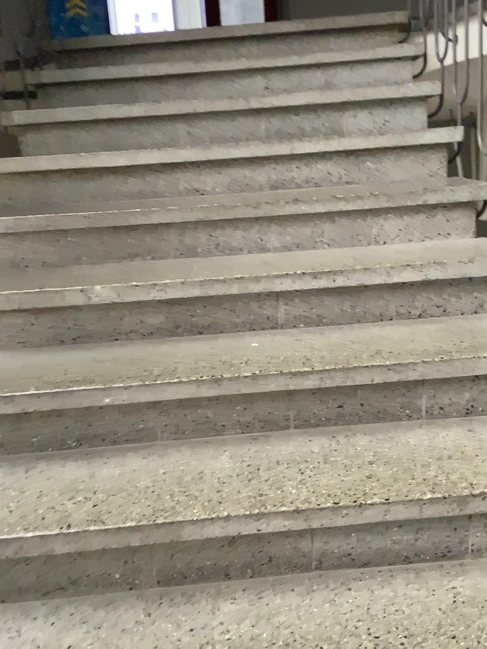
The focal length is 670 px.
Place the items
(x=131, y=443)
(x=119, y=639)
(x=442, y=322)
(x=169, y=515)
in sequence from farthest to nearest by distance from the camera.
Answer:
(x=442, y=322) > (x=131, y=443) > (x=169, y=515) > (x=119, y=639)

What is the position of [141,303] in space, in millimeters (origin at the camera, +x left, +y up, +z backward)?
(266, 55, -1761)

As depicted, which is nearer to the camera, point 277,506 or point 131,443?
point 277,506

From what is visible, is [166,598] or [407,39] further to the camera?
[407,39]

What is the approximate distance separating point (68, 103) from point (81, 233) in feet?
2.79

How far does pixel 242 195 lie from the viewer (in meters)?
2.09

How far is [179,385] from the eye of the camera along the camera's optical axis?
1489mm

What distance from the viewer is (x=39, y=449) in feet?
4.99

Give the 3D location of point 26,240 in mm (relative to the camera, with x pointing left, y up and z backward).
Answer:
(667, 261, -2091)

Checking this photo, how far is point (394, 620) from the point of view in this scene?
1.16 m

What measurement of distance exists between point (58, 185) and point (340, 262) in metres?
1.09

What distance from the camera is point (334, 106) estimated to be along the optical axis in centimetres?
251

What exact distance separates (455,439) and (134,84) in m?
2.06

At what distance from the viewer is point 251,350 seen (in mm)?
1620

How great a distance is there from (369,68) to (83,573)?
2.10 m

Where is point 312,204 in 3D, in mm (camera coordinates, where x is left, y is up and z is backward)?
(-208, 361, -2037)

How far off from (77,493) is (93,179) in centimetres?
128

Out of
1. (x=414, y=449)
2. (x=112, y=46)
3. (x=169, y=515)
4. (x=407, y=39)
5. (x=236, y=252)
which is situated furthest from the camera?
(x=112, y=46)

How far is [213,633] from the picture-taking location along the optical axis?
3.80 feet

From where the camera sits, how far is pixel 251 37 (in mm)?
2845

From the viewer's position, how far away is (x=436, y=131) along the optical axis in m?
2.28

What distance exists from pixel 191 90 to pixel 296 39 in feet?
1.60

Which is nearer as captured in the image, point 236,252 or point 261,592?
point 261,592
